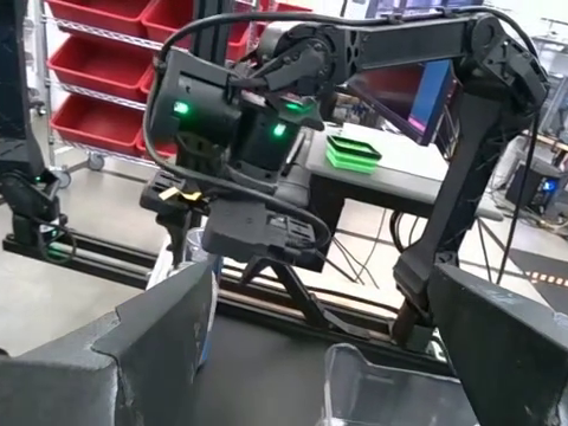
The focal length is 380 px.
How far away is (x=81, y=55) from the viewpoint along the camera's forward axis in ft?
8.62

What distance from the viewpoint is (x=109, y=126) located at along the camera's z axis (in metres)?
2.77

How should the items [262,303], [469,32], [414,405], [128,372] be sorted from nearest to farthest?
[128,372] < [469,32] < [414,405] < [262,303]

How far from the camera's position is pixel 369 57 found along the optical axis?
0.35 metres

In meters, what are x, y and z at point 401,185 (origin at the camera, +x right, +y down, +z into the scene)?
(0.262, -0.062, 0.860)

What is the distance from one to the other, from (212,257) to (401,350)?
0.31m

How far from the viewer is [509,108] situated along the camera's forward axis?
0.41 metres

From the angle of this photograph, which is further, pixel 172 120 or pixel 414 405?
pixel 414 405

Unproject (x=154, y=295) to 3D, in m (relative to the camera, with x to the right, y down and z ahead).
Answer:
(-0.028, 0.018, 0.083)

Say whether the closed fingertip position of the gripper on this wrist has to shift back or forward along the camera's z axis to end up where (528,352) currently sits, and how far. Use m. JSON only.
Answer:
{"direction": "back", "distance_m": 0.040}

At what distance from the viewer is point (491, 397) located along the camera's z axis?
0.08 meters

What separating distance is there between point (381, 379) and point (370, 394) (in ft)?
0.08

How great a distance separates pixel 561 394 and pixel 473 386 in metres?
0.03

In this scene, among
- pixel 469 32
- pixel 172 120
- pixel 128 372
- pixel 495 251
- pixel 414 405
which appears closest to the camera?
pixel 128 372

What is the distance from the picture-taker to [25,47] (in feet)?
1.53

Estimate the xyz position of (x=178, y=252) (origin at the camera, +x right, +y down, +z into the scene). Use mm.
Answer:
(-139, 52, 506)

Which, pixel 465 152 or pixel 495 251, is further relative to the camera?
pixel 495 251

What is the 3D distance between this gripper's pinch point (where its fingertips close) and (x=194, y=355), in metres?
0.04

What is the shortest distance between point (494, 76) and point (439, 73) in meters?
0.37

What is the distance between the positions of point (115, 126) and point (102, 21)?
742mm

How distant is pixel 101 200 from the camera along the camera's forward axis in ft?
8.82

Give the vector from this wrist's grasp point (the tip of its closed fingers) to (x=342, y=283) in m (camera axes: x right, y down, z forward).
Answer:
(0.095, 0.108, 0.586)

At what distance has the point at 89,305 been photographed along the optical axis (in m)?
1.71

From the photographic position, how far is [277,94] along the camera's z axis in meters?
0.31

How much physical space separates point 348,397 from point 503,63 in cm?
39.2

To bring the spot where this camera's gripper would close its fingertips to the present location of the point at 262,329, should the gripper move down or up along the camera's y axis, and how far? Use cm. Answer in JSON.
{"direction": "down", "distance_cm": 15.1}

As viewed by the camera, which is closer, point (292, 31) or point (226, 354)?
point (292, 31)
